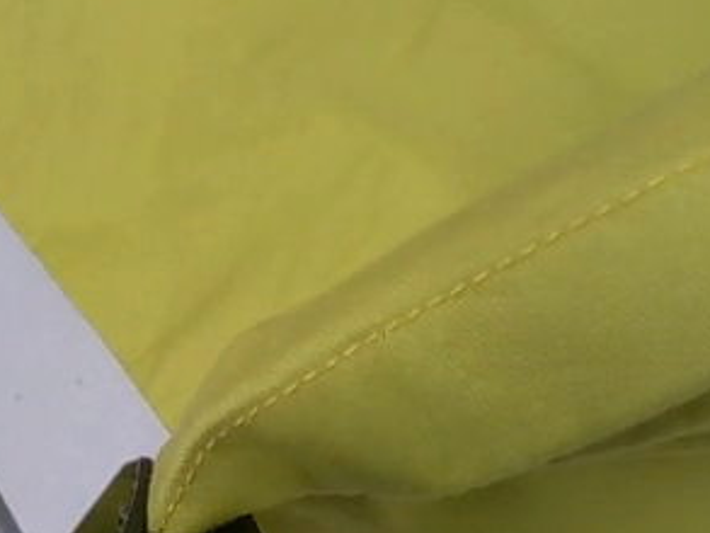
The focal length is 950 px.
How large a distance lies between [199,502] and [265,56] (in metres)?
0.24

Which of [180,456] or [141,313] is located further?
[141,313]

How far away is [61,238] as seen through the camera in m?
0.38

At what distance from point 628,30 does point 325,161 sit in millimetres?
98

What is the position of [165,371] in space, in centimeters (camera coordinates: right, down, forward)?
(-7.1, 3.9, 34.8)

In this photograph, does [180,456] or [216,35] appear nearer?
[180,456]

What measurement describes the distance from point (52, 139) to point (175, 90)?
60 mm

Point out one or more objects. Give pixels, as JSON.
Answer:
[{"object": "stitched hem", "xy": [510, 250]}]

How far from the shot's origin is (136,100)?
36.6 cm

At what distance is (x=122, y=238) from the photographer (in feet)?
1.20

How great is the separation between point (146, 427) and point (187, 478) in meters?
0.25

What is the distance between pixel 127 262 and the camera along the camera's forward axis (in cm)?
36.2

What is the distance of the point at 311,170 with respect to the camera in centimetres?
32.5

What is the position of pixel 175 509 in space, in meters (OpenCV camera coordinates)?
(-0.023, 0.031, 0.116)

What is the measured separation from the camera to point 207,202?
1.134 feet

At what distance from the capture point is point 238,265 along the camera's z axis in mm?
336

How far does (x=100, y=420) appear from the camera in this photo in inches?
14.39
